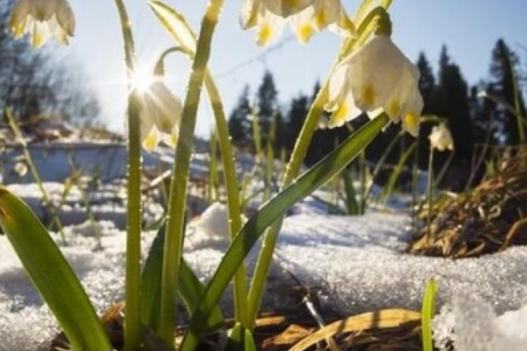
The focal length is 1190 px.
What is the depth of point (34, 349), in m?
0.475
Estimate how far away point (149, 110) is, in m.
0.493
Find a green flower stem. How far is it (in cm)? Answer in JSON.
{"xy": [190, 108], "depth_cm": 45.7}
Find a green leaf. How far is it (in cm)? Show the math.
Pixel: (269, 218)
Edge pixels: (179, 349), (380, 114)
Apparent span = √((380 − 179)² + (349 − 114)²) = 309 px
Real span ≈ 11.9 cm
Distance from the camera = focal length × real span / apparent span = 1190 × 11.9 / 309 = 45.8 cm
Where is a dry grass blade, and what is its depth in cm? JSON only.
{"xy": [353, 326], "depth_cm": 46.5}
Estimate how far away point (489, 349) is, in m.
0.363
